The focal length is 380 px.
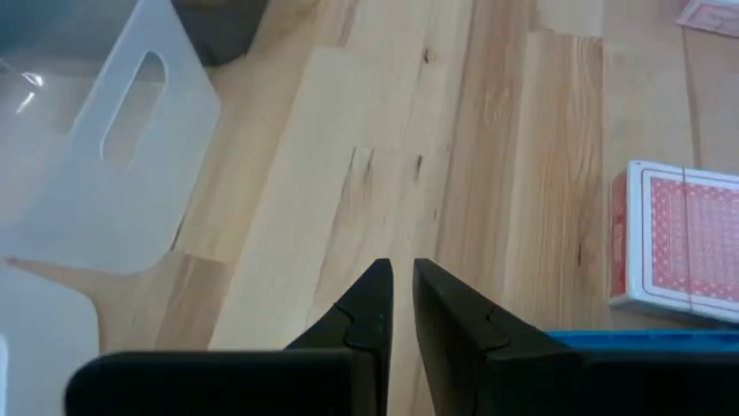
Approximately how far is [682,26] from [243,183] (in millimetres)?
275

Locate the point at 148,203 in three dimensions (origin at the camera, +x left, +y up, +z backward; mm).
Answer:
(107, 4, -178)

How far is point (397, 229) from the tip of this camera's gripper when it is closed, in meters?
0.082

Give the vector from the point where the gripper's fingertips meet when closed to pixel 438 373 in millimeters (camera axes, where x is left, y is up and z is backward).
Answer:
(-4, -16, 29)

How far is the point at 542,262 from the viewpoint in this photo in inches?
7.00

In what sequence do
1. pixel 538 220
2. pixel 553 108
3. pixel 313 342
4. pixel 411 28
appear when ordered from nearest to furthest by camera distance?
pixel 313 342, pixel 538 220, pixel 553 108, pixel 411 28

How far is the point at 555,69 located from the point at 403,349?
18.0 cm

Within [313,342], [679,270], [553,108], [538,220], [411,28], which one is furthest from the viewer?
[411,28]

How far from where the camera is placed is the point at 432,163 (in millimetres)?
203

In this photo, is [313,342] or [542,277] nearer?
[313,342]

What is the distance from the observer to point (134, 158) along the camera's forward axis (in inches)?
6.44

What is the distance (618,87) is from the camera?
0.209 metres

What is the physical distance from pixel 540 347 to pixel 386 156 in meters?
0.158

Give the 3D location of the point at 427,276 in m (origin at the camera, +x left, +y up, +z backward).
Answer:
(-0.014, -0.016, -0.091)

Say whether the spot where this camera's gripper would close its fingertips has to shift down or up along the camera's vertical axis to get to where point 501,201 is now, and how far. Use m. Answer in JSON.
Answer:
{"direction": "up", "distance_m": 0.024}

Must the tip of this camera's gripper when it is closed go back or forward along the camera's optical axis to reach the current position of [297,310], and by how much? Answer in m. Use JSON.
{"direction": "forward", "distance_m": 0.071}

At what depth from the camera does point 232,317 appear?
0.183 metres

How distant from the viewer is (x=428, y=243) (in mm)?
187

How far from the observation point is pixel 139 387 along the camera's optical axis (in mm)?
35

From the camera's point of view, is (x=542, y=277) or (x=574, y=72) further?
(x=574, y=72)

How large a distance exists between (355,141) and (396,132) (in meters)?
0.024

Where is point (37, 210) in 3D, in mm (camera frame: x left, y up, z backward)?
(115, 0, -127)

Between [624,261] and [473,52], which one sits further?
[473,52]

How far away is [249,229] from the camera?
199mm

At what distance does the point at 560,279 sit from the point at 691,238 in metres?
0.054

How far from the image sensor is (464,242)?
18.5 cm

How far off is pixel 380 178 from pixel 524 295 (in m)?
0.092
